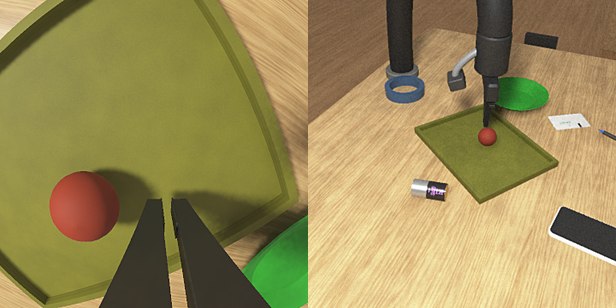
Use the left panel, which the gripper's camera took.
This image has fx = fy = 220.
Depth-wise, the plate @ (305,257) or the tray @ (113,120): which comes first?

the tray

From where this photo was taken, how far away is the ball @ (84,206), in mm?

96 mm

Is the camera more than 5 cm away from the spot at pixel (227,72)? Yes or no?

yes

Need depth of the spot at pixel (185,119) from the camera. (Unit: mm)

122 mm

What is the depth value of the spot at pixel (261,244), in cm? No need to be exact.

16 cm

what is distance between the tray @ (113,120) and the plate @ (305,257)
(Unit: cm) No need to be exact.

22 cm

